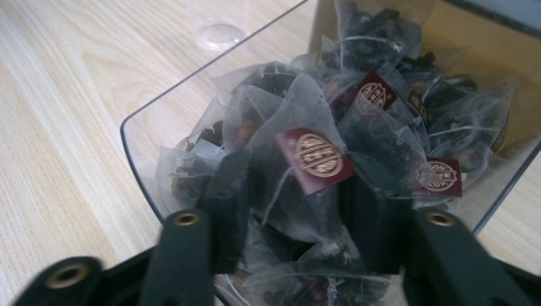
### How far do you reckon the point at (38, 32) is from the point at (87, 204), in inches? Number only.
7.7

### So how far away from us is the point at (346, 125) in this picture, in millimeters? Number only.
132

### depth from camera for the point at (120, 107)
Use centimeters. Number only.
20.1

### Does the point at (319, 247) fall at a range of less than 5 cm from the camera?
No.

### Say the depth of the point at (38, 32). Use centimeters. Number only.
24.9

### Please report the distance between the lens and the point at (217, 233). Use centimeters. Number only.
7.1

